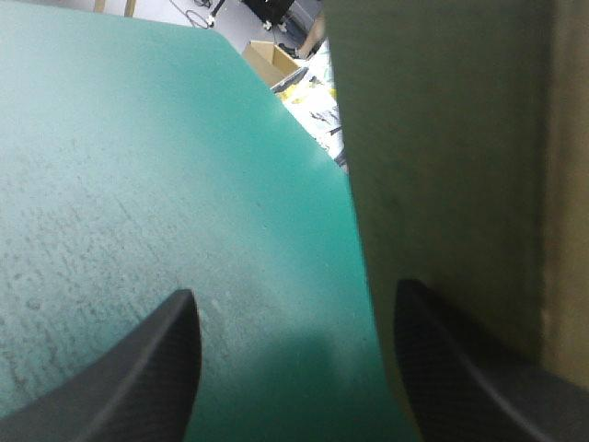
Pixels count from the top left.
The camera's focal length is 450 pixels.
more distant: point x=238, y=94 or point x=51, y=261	point x=238, y=94
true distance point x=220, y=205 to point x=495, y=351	471 mm
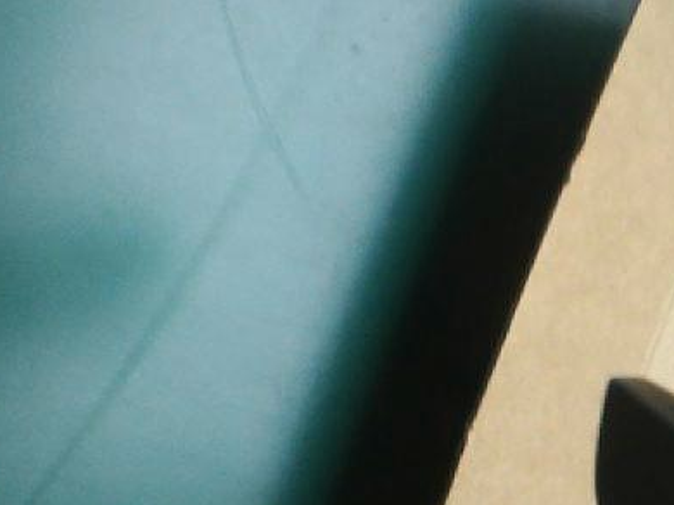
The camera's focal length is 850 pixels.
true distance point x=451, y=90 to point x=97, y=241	112 mm
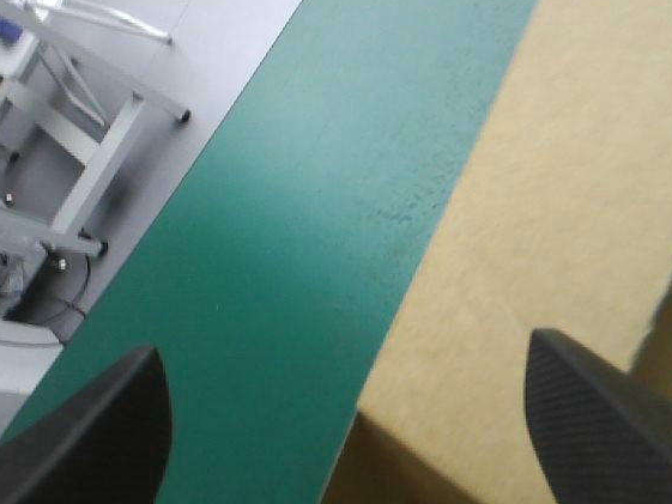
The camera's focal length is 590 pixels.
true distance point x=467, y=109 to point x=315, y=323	219 mm
